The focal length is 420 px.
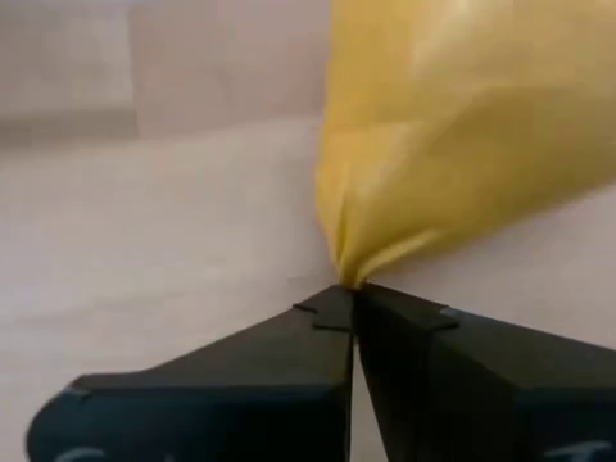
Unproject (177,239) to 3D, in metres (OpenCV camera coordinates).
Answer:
(-0.037, 0.002, 0.118)

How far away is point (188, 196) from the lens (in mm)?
119

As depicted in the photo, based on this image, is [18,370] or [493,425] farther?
[18,370]

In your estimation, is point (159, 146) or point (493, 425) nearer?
point (493, 425)

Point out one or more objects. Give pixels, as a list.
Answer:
- yellow fruit (501, 116)

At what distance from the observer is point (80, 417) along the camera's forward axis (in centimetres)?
3.7

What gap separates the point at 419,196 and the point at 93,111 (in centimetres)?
9.7

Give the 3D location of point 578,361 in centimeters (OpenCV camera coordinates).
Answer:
(3.3, 1.6, 4.9)

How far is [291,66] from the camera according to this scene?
0.12 metres

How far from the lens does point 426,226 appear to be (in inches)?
4.43

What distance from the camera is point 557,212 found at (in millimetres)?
118

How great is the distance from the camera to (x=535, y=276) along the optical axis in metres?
0.12

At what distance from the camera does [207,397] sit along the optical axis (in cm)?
3.7

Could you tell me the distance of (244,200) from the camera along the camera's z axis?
119 millimetres

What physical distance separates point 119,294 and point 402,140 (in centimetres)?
8.8

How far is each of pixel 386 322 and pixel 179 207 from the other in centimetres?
7.0

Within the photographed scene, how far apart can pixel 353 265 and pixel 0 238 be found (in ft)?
0.33
